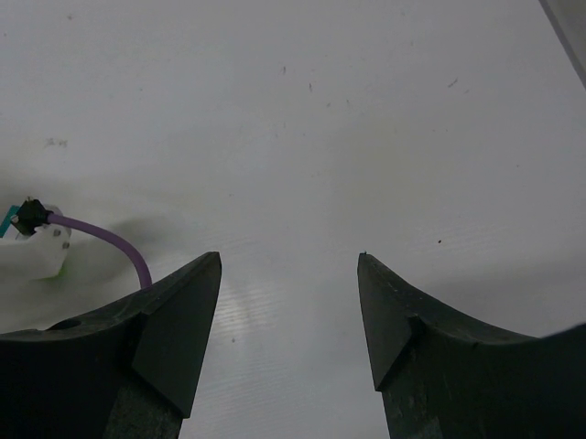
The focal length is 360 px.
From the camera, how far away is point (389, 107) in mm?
370

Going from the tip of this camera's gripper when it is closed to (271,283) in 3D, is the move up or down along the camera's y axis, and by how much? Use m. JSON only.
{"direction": "down", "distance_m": 0.043}

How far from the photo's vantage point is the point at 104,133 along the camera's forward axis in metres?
0.387

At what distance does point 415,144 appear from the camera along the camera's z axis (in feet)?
1.174

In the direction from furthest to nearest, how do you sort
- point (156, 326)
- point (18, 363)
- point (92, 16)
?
1. point (92, 16)
2. point (156, 326)
3. point (18, 363)

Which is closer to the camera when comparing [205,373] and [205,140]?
[205,373]

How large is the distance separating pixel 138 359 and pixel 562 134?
0.414m

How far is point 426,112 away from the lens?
366 millimetres

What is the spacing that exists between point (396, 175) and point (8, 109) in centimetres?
43.6

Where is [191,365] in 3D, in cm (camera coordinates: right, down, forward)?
(-3.5, 4.7, 11.3)

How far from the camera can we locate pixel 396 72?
1.246ft

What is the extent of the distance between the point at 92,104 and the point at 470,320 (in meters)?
0.443

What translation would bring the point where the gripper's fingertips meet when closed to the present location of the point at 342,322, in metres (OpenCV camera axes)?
(0.043, 0.075, 0.171)

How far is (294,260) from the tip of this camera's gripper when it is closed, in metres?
0.190

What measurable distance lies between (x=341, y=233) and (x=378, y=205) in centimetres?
4.6

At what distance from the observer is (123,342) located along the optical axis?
0.231ft

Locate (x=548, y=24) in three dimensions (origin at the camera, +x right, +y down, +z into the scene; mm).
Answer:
(266, -207, 382)

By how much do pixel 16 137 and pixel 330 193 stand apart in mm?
353

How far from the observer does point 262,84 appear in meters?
0.388

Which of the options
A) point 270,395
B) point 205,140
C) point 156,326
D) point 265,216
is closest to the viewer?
point 156,326

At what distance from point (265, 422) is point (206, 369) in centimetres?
6.8

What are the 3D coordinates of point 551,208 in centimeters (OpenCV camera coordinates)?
(23.4, -0.8, 33.2)

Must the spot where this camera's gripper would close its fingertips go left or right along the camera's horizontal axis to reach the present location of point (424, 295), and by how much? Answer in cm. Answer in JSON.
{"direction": "right", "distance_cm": 4.0}

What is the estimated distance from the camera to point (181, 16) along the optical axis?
41.9 cm

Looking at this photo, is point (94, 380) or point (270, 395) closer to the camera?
point (94, 380)

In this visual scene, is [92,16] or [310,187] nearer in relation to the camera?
[310,187]

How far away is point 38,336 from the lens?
0.065m
